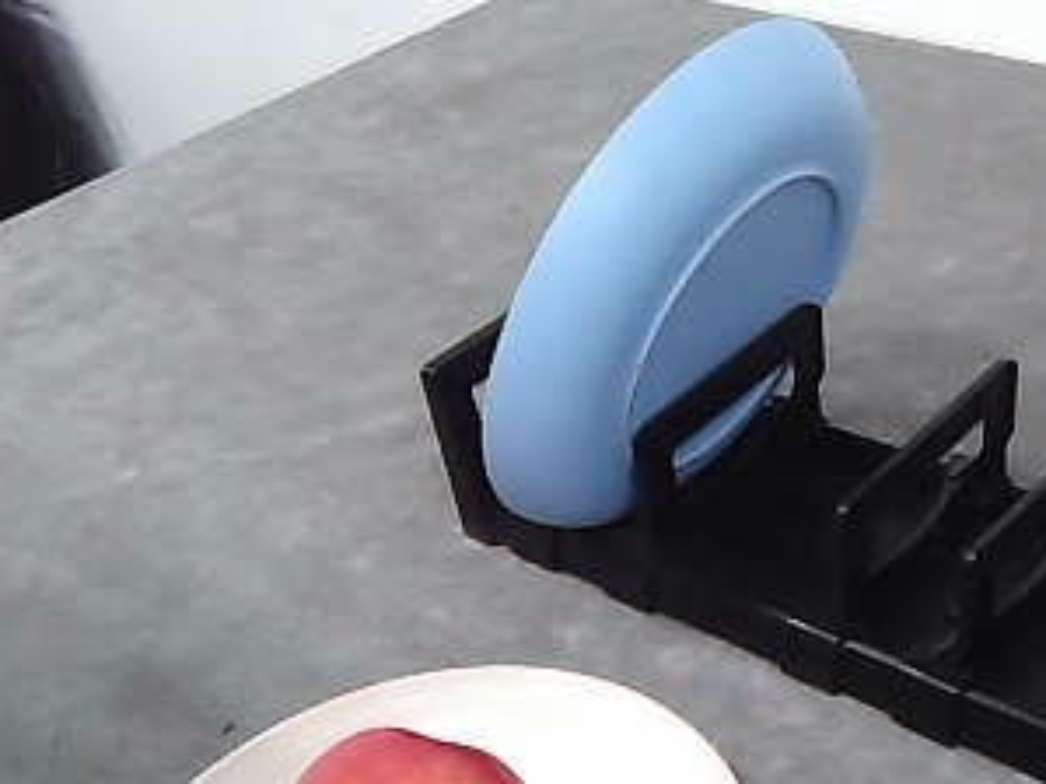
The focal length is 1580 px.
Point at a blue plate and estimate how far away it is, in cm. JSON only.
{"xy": [704, 222], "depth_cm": 49.8}
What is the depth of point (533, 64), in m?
1.03
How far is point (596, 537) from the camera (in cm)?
59.4
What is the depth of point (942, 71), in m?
0.94
